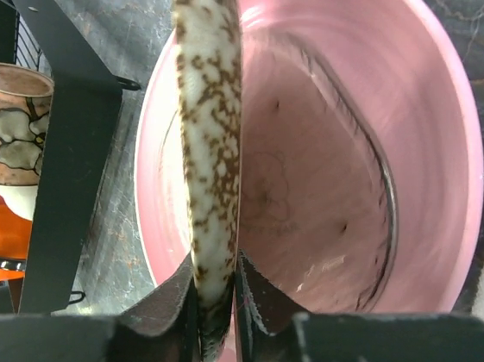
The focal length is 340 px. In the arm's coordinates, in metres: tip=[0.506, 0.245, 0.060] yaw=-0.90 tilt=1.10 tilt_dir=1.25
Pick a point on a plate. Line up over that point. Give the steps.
Plate: at (320, 172)
Spot straight below the gripper: (273, 245)
Error right in the image: about 0.029 m
Error up in the image: about 0.036 m
Image right, in the arm's axes = (cos(yaw), sin(yaw)) = (cos(-0.90), sin(-0.90)) = (0.622, -0.783)
Image up, in the arm's axes = (-sin(yaw), cos(yaw)) = (0.783, 0.622)
Move = error right * image right + error up * image up = 0.029 * (0.622, -0.783) + 0.036 * (0.783, 0.622) = (0.046, 0.000) m
Target = tip + move = (0.506, 0.245) + (0.046, 0.000) = (0.552, 0.245) m
Distance to move = sqrt(0.046^2 + 0.000^2) = 0.046 m
Lined up before the move (within 0.02 m)? 0.046 >= 0.02, so no
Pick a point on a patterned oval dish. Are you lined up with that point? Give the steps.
Patterned oval dish: at (208, 129)
Spot straight below the gripper: (273, 245)
Error right in the image: about 0.051 m (measured parallel to the ground, though from here the point appears left of the landing spot)
Error up in the image: about 0.040 m
Image right, in the arm's axes = (cos(yaw), sin(yaw)) = (cos(-0.90), sin(-0.90)) = (0.622, -0.783)
Image up, in the arm's axes = (-sin(yaw), cos(yaw)) = (0.783, 0.622)
Move = error right * image right + error up * image up = 0.051 * (0.622, -0.783) + 0.040 * (0.783, 0.622) = (0.063, -0.015) m
Target = tip + move = (0.506, 0.245) + (0.063, -0.015) = (0.569, 0.230) m
Distance to move = sqrt(0.063^2 + (-0.015)^2) = 0.065 m
Lined up (within 0.02 m)? 0.065 >= 0.02, so no
